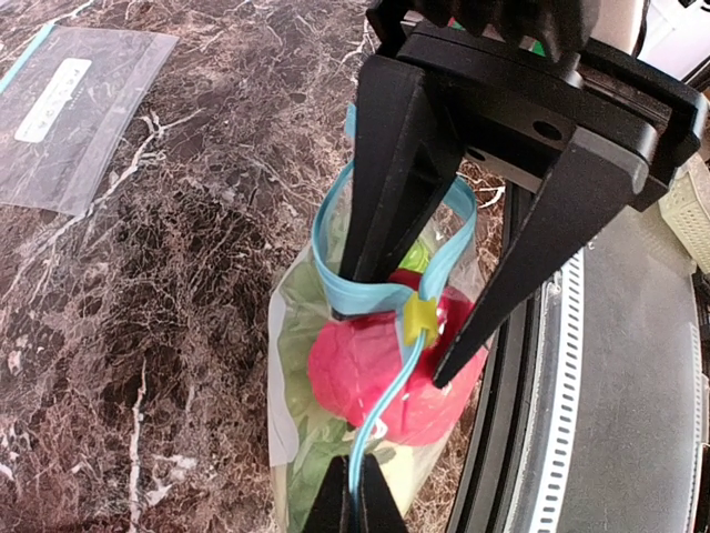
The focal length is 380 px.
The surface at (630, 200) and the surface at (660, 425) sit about 0.502 m from each other.
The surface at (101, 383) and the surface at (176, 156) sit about 0.183 m from each other.
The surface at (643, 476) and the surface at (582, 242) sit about 0.464 m from each other.
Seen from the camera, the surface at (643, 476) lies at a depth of 0.311 m.
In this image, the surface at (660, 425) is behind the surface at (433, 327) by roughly 0.242 m.
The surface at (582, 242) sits 0.075 m from the camera.
